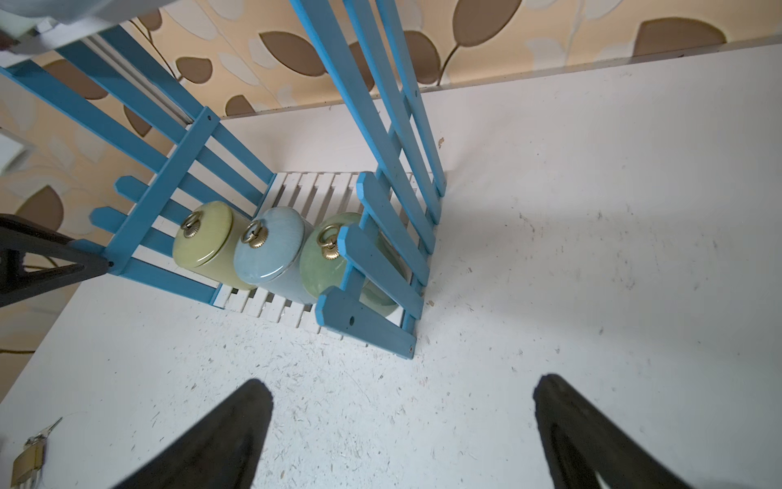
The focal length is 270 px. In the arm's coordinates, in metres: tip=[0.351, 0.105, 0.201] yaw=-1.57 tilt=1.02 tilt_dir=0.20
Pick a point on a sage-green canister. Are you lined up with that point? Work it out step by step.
Sage-green canister: at (210, 231)
Going straight down, the gripper lands at: (460, 404)
Error right in the image ≈ -0.241 m
Error up in the image ≈ 0.149 m
Image right, in the arm's axes = (cos(yaw), sin(yaw)) = (cos(-1.57), sin(-1.57)) = (0.001, -1.000)
Image up, in the arm's axes = (-sin(yaw), cos(yaw)) = (1.000, 0.001)
Move = error right · image right + error up · image up = -0.241 · (0.001, -1.000) + 0.149 · (1.000, 0.001) = (0.149, 0.241) m
Goal = tip + move = (0.351, 0.105) + (0.149, 0.241) = (0.500, 0.346) m
Length of the move = √(0.149² + 0.241²) = 0.283 m
Lined up (within 0.02 m)? 0.283 ≥ 0.02, so no
